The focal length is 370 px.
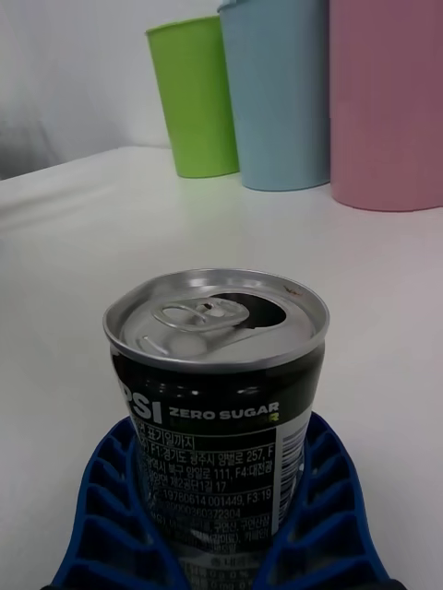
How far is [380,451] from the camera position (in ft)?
0.537

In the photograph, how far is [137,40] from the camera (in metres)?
0.833

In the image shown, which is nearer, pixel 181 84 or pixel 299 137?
pixel 299 137

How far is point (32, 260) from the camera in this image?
1.378ft

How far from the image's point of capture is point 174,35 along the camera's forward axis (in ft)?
1.688

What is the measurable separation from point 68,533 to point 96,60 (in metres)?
1.169

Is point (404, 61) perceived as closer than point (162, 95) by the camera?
Yes

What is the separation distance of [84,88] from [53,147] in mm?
526

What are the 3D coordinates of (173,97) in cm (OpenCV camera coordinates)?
(-7.1, -31.8, 57.0)

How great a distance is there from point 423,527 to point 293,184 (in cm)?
43.3

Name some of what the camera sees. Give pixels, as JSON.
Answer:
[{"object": "can", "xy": [217, 369]}]

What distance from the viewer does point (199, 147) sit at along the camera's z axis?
59.8cm

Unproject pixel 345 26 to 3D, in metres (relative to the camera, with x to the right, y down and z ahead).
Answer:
(0.120, -0.255, 0.336)

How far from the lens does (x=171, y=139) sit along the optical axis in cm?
62.9

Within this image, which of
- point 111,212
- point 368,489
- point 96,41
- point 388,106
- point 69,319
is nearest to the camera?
point 368,489

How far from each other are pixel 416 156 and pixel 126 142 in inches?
36.10

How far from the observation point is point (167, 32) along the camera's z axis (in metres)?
0.516

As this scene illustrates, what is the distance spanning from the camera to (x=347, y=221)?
386 millimetres
